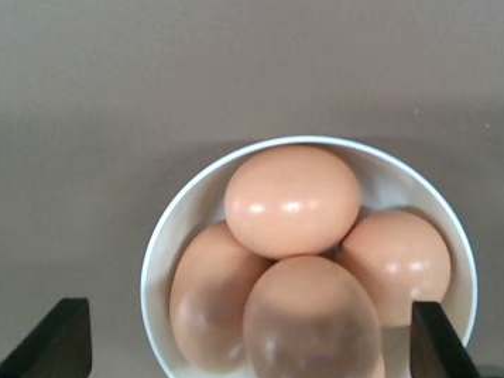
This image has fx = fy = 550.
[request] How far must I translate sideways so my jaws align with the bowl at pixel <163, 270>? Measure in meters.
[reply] 0.036 m to the left.
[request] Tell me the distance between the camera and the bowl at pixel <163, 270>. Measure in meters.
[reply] 0.201 m.
